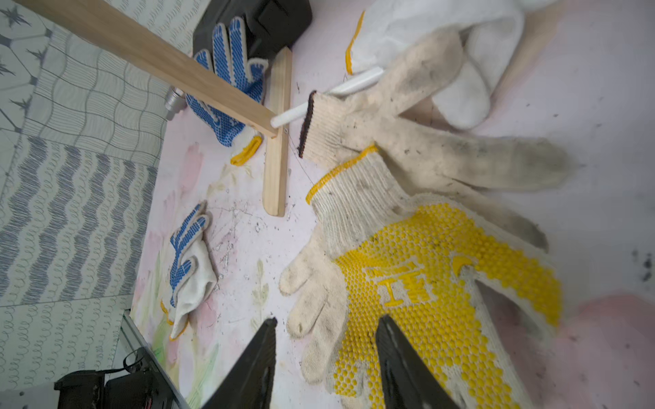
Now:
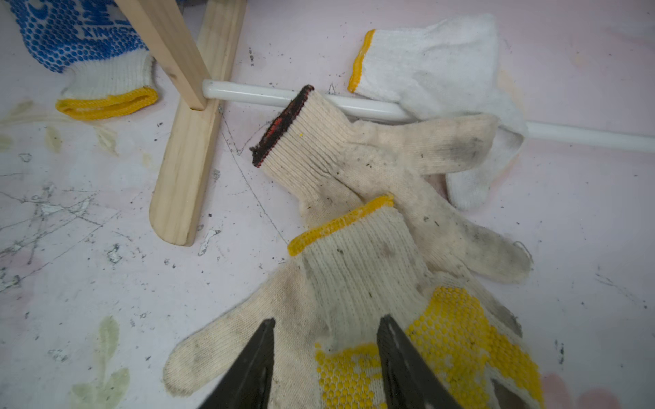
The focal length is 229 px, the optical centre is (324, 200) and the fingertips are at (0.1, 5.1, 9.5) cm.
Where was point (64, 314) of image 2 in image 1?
[246, 258]
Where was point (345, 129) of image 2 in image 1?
[339, 108]
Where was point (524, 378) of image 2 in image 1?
[514, 279]
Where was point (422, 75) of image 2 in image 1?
[392, 26]
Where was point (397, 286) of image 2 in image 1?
[373, 210]
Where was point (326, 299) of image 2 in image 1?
[326, 227]
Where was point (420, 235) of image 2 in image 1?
[407, 167]
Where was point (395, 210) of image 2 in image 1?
[376, 153]
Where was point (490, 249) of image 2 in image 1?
[501, 158]
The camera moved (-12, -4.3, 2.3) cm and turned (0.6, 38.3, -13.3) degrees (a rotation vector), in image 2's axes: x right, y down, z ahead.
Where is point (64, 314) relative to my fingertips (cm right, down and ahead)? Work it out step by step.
In image 1: (246, 258)
Lens distortion: small
Without the rotation = (246, 258) rotated by (-0.6, -38.3, 13.3) degrees = (-58, 245)
Shift in x = -58 - 64 = -122 px
Pixels from centre = -58 - 324 = -382 px
Depth = (focal length * move right - pixels from centre * move ahead) / shift = (229 * (-12) - (-382) * 2.3) / (-122) = (-2748 - (-878.6)) / (-122) = -1869.4 / (-122) = 15.3 cm
Right of the camera ≈ -17.4 cm
Down from the camera ≈ 7.1 cm
From the fingertips = (right, down, depth) - fingertips = (-17.4, 7.1, 15.3) - (0.1, 5.1, 9.5) = (-17.5, 2.0, 5.8) cm
Would closing now pinch that exact spot? no
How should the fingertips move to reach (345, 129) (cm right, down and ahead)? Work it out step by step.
In image 1: (339, 108)
Lens distortion: small
Without the rotation = (339, 108) rotated by (-0.6, -38.3, 13.3) degrees = (196, 82)
Shift in x = 196 - 345 = -149 px
Pixels from centre = 196 - 324 = -128 px
Depth = (focal length * move right - pixels from centre * move ahead) / shift = (229 * (-12) - (-128) * 2.3) / (-149) = (-2748 - (-294.4)) / (-149) = -2453.6 / (-149) = 16.5 cm
Right of the camera ≈ 1.5 cm
Down from the camera ≈ -4.7 cm
From the fingertips = (right, down, depth) - fingertips = (1.5, -4.7, 16.5) - (0.1, 5.1, 9.5) = (1.4, -9.8, 7.0) cm
Would closing now pinch that exact spot? no
